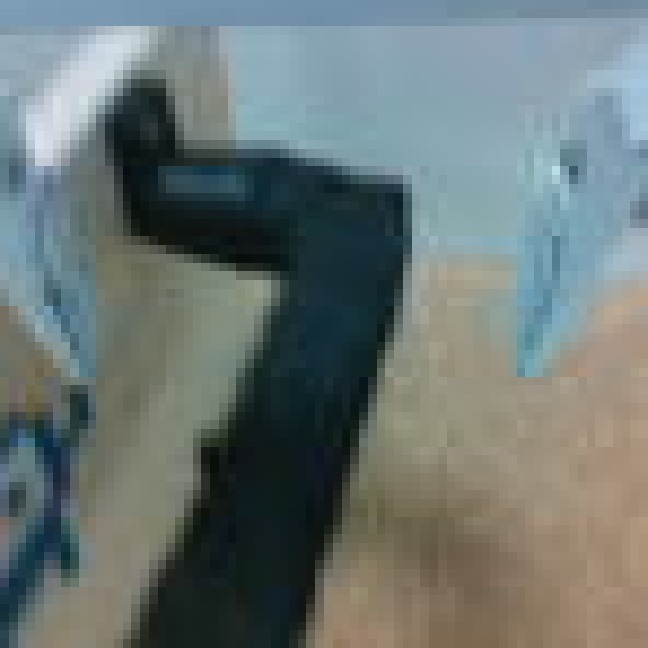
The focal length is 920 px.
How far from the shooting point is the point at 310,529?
0.637ft

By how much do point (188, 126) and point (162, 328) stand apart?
62 millimetres

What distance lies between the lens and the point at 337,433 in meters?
0.21

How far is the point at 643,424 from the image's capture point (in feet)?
1.40

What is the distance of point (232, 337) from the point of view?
0.34 metres

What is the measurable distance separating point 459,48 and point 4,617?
33.4 cm

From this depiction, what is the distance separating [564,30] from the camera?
16.88 inches

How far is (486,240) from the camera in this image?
0.50 meters

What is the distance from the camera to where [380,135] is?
1.602ft

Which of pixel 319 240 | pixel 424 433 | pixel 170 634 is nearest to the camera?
pixel 170 634

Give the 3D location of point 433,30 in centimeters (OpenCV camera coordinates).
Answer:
(5.3, -14.3, 44.9)

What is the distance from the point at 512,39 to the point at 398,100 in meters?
0.07

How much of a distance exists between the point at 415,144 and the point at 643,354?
0.518 ft

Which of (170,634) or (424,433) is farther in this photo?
(424,433)

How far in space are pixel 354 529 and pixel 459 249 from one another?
7.16 inches

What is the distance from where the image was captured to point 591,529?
1.278 feet

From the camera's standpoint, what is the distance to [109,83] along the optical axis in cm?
23.6

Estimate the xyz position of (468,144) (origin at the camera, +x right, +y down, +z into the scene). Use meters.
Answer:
(0.075, -0.093, 0.476)

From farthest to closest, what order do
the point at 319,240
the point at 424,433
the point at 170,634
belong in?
the point at 424,433 > the point at 319,240 > the point at 170,634

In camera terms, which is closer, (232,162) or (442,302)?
(232,162)

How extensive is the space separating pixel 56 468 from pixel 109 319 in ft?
0.14

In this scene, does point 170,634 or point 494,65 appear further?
point 494,65

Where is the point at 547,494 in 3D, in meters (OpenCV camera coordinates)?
(0.097, 0.075, 0.402)
